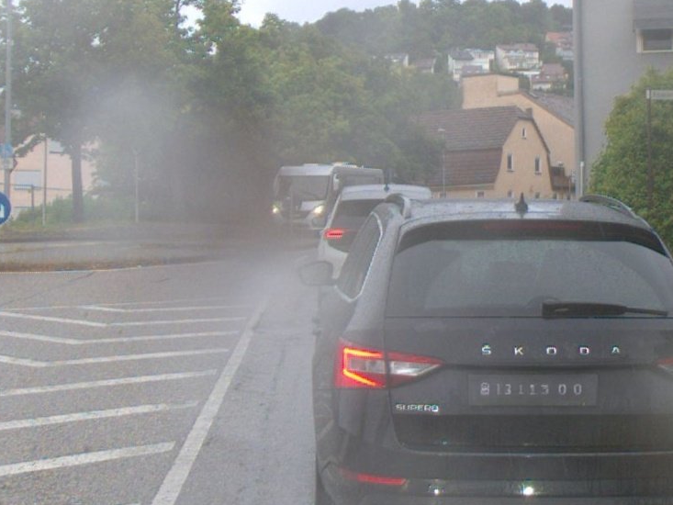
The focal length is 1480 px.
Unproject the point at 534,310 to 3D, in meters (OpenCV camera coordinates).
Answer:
(0.70, 0.20, 5.22)

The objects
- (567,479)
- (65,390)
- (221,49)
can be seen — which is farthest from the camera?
(221,49)

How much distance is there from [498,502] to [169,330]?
11231 mm

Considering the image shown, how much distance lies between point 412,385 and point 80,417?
5218 mm

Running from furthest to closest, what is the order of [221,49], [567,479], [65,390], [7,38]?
[221,49]
[7,38]
[65,390]
[567,479]

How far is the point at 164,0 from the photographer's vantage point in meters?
53.0

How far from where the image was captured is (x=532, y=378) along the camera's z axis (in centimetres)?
518

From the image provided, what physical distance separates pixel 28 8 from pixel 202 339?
105 feet

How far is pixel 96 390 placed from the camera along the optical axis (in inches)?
445

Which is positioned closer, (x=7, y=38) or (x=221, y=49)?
(x=7, y=38)

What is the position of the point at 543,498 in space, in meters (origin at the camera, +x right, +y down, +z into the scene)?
(0.72, 0.81, 5.15)

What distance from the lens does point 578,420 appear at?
5.21 m

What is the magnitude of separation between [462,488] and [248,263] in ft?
78.9

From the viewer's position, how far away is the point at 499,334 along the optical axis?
17.0 feet

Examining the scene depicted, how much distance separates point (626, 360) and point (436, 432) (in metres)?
0.71

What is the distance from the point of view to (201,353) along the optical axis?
14.1 meters

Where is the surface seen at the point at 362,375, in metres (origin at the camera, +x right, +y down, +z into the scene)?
(0.09, 0.42, 5.40)

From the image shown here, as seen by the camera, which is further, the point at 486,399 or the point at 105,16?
the point at 105,16

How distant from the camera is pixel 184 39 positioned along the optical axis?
53927 millimetres

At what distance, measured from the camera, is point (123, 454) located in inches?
345

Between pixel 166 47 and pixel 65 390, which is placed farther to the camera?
pixel 166 47

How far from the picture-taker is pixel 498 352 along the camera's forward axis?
5.18m

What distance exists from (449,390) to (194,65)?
5096 cm
